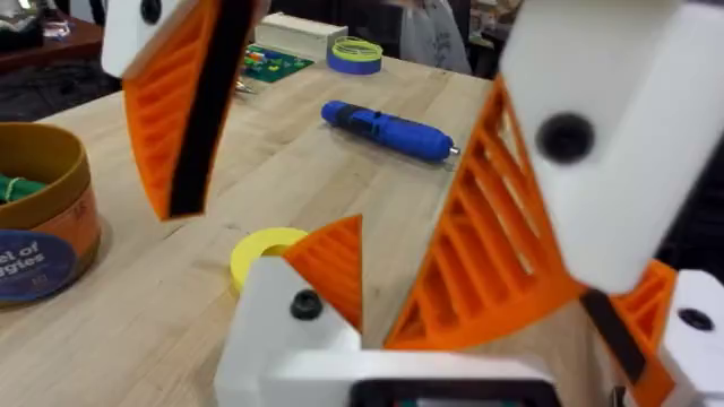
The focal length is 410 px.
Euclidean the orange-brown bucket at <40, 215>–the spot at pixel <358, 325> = 11 inches.
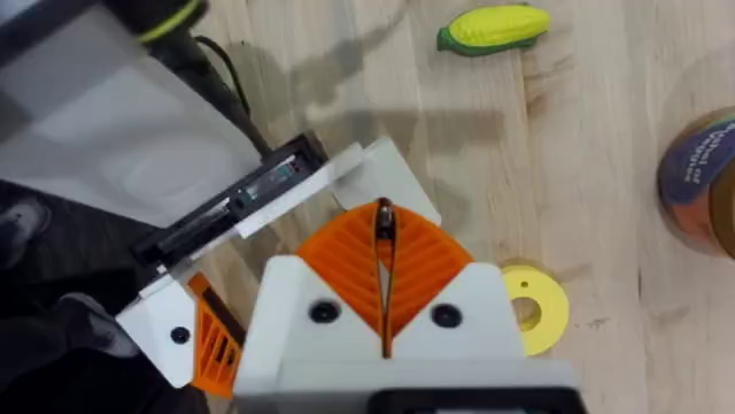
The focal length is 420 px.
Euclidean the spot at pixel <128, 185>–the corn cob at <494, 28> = 11 inches.
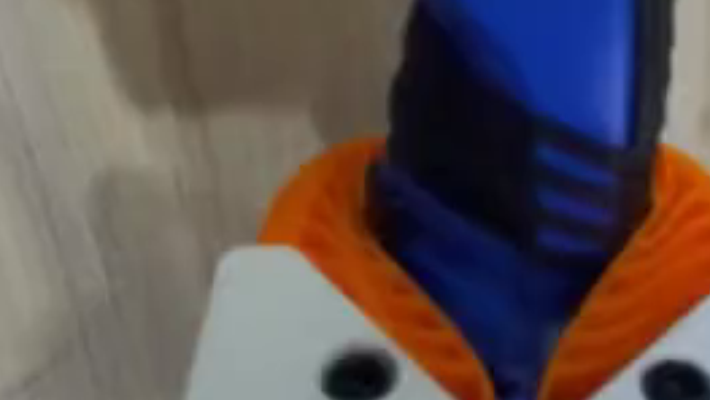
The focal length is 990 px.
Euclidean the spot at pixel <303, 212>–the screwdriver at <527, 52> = 2 inches.
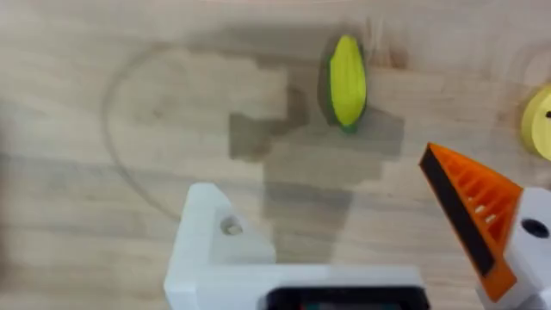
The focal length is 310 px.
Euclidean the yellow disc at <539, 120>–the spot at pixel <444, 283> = 8 inches.
